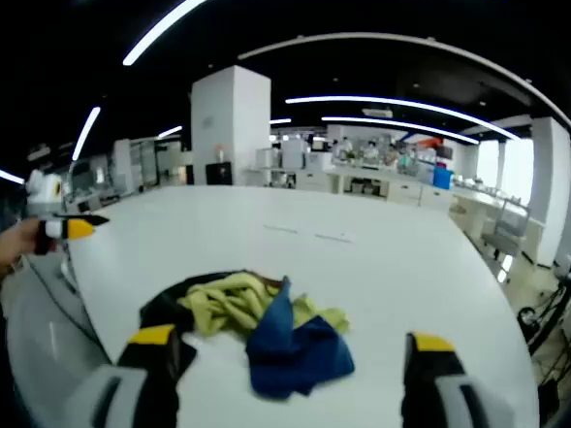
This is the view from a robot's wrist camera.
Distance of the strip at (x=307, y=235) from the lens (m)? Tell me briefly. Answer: Roughly 0.60 meters from the viewpoint.
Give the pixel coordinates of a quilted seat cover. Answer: I can't see the quilted seat cover here.
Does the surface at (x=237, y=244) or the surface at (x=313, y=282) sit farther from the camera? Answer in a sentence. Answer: The surface at (x=237, y=244) is further.
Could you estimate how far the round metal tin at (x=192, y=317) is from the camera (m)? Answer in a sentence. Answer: I don't see the round metal tin anywhere in the frame.
